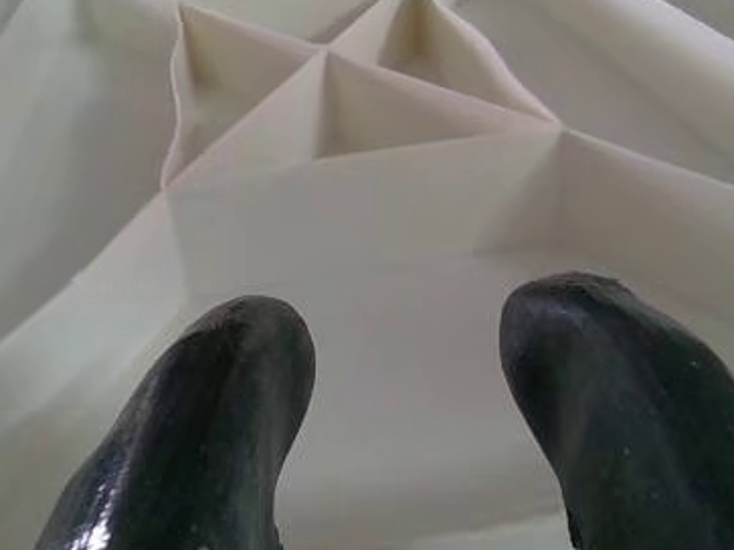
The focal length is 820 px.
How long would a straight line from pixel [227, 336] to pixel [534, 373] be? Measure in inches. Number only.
1.3

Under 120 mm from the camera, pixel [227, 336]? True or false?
true

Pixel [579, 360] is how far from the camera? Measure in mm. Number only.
80

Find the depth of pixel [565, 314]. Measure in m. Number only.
0.085

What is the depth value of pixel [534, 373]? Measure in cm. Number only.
9.0

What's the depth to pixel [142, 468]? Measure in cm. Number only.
6.5

